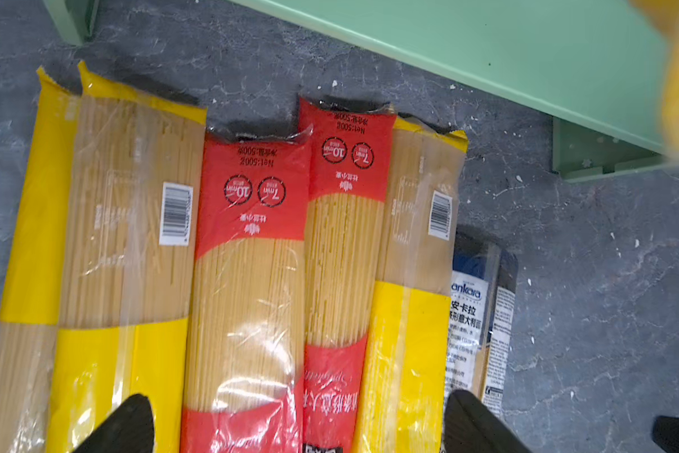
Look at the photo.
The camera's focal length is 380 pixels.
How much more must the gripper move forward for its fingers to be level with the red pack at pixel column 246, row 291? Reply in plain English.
148 millimetres or so.
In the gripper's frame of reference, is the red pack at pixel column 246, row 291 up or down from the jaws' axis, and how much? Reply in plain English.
Move the gripper 80 millimetres down.
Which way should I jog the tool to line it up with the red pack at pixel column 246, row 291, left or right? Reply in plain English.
From what I can see, left.
